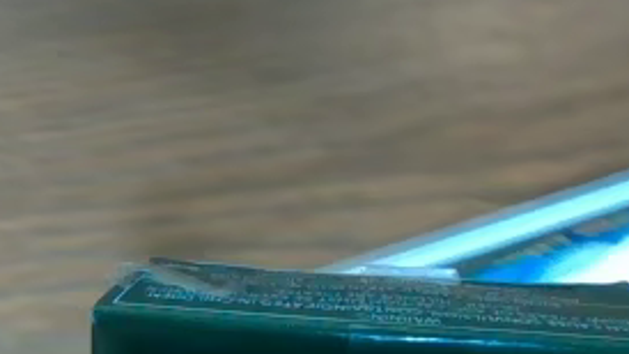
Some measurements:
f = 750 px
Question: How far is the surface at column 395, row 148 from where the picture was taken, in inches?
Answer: 14.8in from the camera.

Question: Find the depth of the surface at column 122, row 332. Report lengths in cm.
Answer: It's 7.3cm away.

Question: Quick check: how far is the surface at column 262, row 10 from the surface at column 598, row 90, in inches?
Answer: I'd say 7.2in.

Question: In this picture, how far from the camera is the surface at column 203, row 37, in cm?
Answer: That's 37.7cm.

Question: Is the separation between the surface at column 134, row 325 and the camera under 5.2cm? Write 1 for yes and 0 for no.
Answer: 0

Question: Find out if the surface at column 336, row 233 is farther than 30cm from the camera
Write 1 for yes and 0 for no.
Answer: 1

